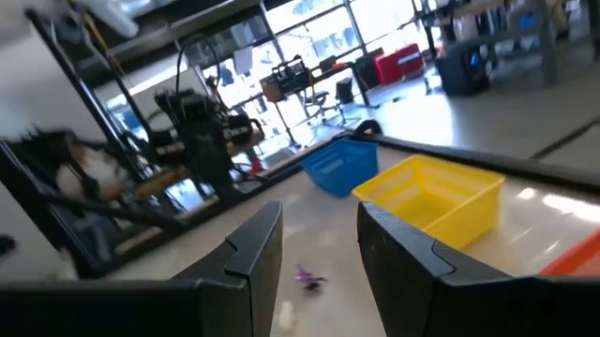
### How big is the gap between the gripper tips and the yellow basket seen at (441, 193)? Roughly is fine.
14 inches

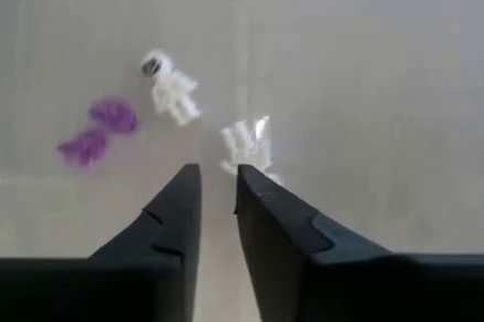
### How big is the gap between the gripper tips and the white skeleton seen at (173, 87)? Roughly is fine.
2 inches

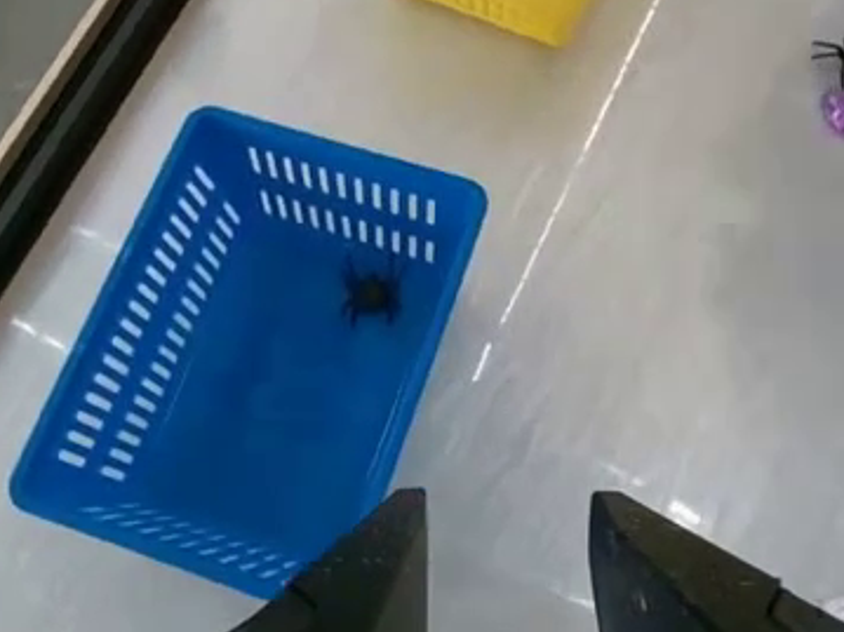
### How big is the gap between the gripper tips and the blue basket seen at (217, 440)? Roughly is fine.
8 inches

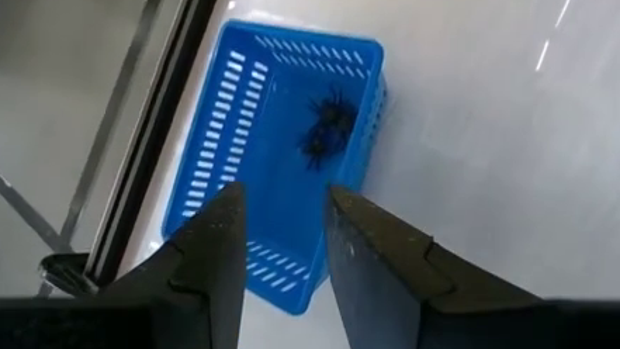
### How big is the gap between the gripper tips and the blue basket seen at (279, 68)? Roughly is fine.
9 inches

